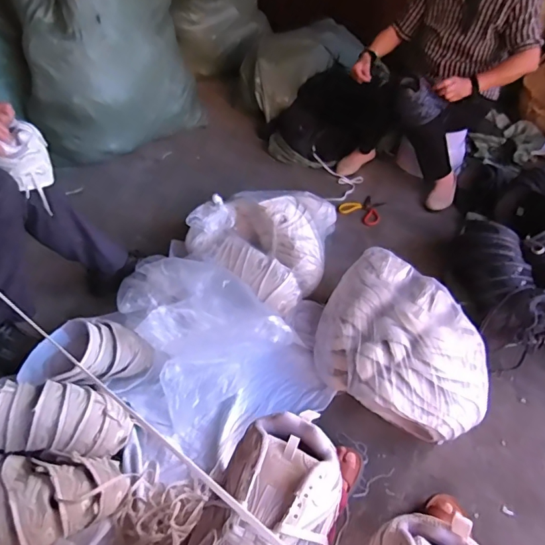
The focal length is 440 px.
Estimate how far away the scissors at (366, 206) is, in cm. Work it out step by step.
Edge pixels: (340, 204), (379, 221)
Real size parallel to the image plane ≈ 16.6 cm
Size in the image = √((379 - 340)² + (221 - 204)²) = 43 px
Distance from the camera = focal length · real size / size in the image = 440 · 16.6 / 43 = 169.9 cm
